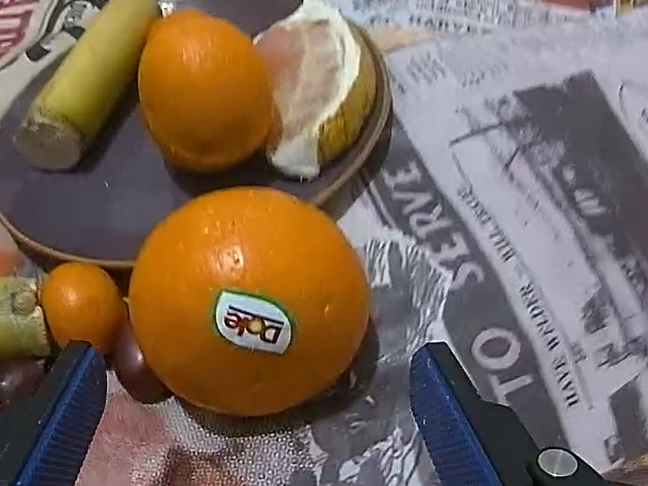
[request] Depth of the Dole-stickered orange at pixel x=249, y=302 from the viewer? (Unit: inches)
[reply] About 5.0 inches.
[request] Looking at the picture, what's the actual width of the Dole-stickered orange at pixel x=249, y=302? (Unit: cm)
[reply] About 6.1 centimetres.
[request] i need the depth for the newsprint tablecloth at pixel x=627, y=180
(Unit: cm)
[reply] About 20.1 centimetres.
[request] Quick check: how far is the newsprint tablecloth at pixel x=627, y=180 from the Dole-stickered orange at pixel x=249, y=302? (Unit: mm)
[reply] About 183 millimetres.
